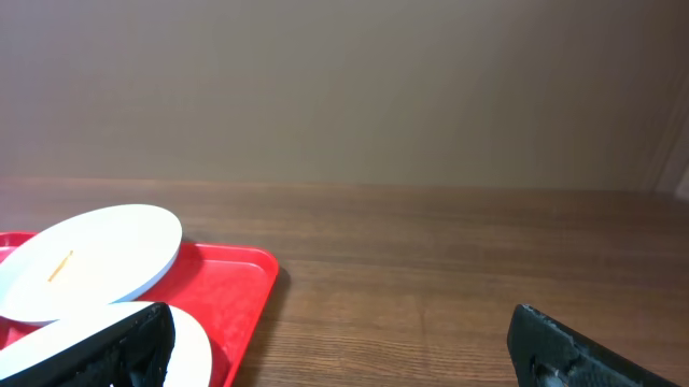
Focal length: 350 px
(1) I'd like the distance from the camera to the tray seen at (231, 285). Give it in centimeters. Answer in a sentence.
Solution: Measured from the camera, the tray seen at (231, 285) is 37.9 centimeters away.
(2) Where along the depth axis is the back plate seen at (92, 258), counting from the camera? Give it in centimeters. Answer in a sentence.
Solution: Measured from the camera, the back plate seen at (92, 258) is 40.8 centimeters away.
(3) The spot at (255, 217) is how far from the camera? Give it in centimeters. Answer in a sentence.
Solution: Seen from the camera, the spot at (255, 217) lies at a depth of 52.2 centimeters.
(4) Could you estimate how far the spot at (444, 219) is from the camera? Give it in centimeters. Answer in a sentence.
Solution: The z-distance from the camera to the spot at (444, 219) is 51.5 centimeters.
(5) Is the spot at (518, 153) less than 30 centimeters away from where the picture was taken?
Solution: No
